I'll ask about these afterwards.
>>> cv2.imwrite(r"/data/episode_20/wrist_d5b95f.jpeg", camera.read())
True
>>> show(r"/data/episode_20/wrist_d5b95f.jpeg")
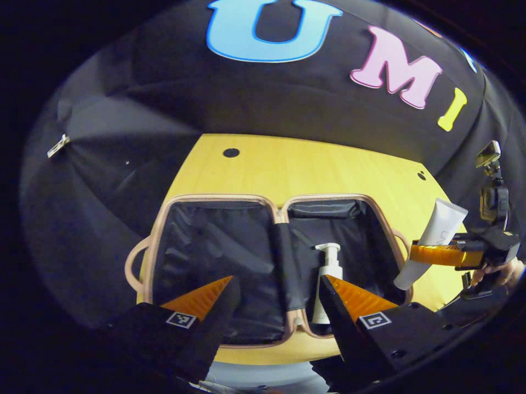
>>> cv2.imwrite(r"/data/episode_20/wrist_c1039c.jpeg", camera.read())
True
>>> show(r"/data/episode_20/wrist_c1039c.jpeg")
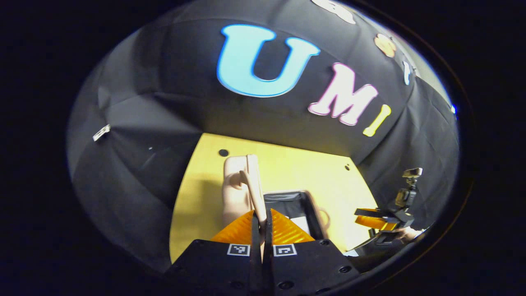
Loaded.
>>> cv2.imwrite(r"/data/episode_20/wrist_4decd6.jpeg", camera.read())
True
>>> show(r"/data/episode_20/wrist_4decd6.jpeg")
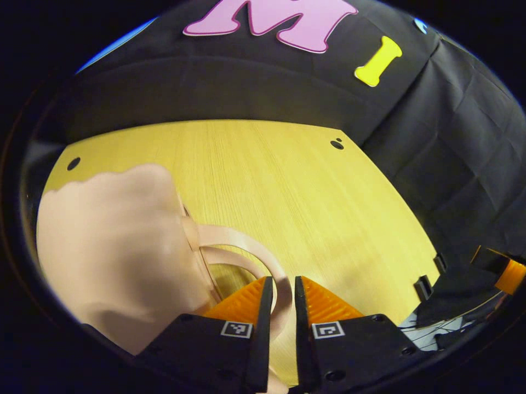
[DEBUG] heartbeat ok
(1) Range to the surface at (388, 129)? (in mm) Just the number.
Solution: 700
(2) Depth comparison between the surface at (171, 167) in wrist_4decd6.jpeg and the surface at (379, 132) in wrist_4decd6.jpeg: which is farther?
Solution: surface at (379, 132) in wrist_4decd6.jpeg
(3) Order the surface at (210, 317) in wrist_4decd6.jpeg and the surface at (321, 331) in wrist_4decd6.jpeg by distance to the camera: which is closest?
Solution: surface at (321, 331) in wrist_4decd6.jpeg
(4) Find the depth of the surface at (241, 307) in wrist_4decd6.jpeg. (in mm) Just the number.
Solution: 92
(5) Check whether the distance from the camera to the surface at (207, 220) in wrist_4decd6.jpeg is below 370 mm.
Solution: yes
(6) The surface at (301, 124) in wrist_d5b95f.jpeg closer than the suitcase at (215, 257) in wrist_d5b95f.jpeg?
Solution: no
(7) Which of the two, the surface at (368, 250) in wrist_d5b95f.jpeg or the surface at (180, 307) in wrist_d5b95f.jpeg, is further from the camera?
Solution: surface at (368, 250) in wrist_d5b95f.jpeg
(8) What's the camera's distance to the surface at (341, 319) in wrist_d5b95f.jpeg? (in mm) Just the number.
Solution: 74
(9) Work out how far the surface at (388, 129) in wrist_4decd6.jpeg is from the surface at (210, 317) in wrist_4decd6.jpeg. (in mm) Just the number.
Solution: 1046
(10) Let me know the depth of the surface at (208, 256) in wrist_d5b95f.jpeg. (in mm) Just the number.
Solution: 313
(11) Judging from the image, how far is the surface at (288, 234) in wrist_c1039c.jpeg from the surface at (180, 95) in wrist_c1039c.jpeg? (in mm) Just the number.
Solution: 602
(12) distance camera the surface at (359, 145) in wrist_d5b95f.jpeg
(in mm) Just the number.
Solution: 617
